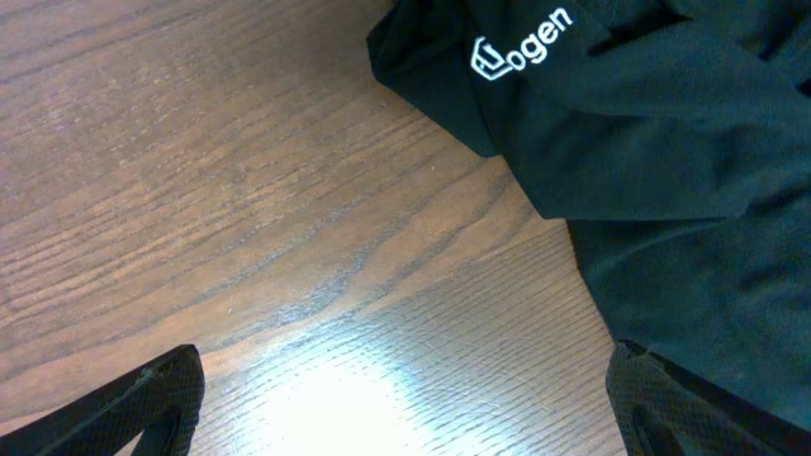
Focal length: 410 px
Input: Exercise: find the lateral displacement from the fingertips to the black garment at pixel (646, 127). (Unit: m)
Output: right: 0.123 m
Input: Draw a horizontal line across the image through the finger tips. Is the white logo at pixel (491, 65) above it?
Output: yes
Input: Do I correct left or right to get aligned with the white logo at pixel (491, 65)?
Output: right
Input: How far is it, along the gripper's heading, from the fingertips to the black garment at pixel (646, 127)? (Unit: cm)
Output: 13.8 cm
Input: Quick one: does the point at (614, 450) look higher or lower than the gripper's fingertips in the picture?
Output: lower
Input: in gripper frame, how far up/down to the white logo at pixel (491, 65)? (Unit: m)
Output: up: 0.060 m
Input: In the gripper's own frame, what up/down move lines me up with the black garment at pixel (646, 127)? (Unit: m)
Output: up: 0.031 m
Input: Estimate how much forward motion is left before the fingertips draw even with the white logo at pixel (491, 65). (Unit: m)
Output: 0.143 m
